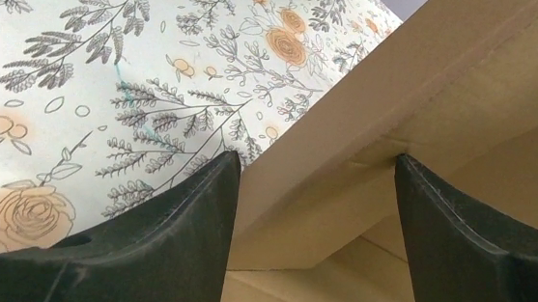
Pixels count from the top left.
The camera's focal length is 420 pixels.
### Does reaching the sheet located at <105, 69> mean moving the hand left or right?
left

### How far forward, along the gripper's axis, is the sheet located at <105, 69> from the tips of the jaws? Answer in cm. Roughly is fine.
7

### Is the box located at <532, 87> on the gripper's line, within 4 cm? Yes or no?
no

